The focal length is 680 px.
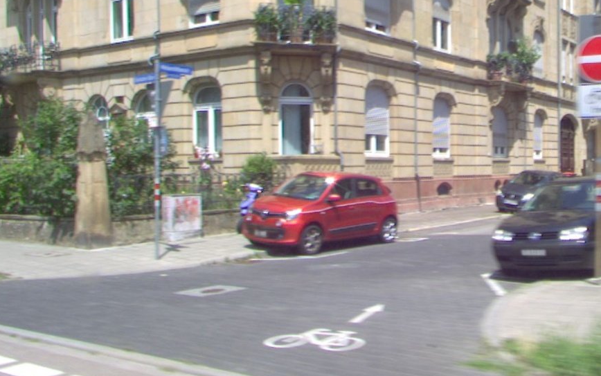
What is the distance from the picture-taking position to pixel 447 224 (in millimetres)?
19011

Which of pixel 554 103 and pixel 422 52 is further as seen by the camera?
pixel 554 103

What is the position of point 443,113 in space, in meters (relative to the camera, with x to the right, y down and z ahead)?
(5.36, -2.67, 24.94)

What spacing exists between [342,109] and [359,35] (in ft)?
7.73

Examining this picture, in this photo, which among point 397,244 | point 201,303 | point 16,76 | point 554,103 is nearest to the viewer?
point 201,303

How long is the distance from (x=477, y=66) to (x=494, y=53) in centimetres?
193

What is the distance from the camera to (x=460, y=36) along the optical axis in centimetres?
2523

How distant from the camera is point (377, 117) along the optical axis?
70.6ft

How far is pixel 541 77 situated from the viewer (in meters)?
31.5

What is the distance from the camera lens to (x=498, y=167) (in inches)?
1090

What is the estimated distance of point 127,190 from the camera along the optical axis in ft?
50.6

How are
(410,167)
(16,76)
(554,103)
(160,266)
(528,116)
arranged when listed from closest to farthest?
(160,266), (410,167), (16,76), (528,116), (554,103)

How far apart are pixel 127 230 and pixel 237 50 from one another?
267 inches

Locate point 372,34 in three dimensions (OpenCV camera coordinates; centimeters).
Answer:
(221, -454, 2076)

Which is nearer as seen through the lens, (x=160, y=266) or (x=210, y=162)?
(x=160, y=266)

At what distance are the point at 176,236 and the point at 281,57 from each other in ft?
21.4

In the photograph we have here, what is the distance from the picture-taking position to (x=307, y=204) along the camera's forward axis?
1372cm

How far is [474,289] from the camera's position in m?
9.22

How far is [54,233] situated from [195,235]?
281 cm

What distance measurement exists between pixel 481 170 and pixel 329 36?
10063mm

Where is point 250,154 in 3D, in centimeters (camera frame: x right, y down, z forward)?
(-132, -90, 1982)

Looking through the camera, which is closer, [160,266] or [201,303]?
[201,303]

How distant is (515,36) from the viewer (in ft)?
93.7
